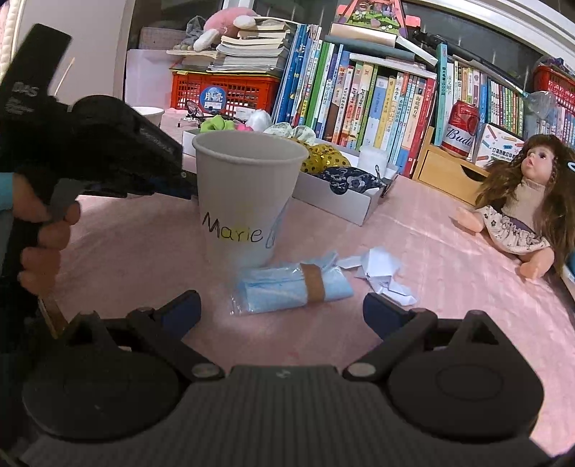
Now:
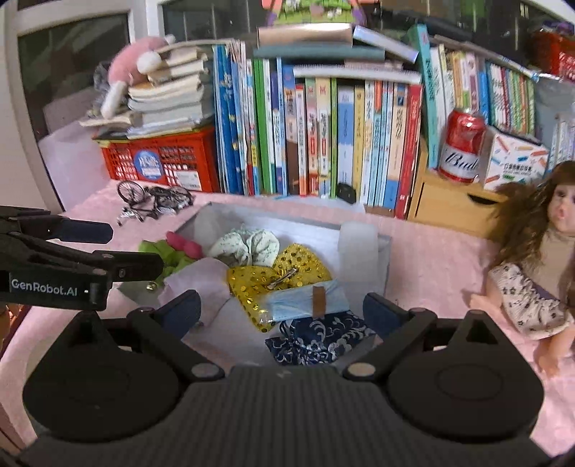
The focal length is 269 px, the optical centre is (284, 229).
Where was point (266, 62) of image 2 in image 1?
[332, 45]
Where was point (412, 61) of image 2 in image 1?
[433, 65]
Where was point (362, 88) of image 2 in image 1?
[394, 78]
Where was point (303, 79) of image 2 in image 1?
[354, 62]
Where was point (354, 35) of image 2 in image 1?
[396, 40]
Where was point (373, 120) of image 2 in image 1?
[398, 101]
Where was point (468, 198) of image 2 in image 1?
[461, 169]
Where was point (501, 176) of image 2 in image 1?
[489, 157]
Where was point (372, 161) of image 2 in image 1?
[391, 132]
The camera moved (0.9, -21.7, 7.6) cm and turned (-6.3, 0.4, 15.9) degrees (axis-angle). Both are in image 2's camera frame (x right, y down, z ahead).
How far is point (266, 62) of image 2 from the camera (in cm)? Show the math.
Same point in image 1: (332, 45)
Lens distortion: too large to triangulate
Estimated depth ≈ 38.2 cm
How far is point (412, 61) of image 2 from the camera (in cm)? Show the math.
Same point in image 1: (433, 65)
Lens distortion: too large to triangulate
Estimated depth ≈ 31.0 cm
